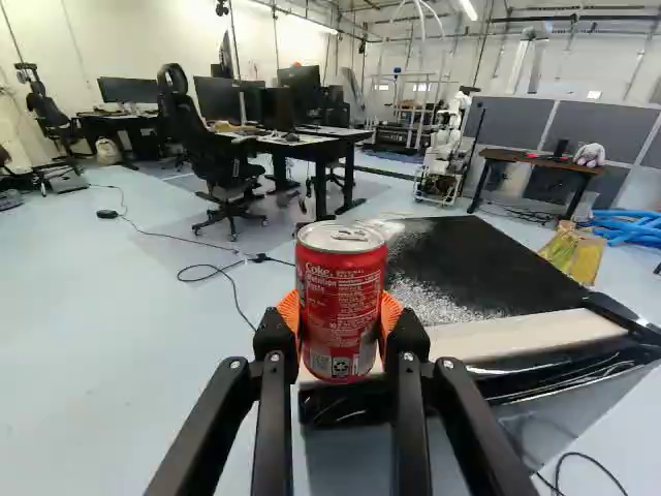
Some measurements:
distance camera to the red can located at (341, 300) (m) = 0.14
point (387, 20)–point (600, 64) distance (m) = 4.99
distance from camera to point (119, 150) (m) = 4.14
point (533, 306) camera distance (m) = 0.36
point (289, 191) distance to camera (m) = 3.30
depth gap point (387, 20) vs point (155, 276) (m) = 4.55
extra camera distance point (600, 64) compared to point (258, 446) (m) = 5.07
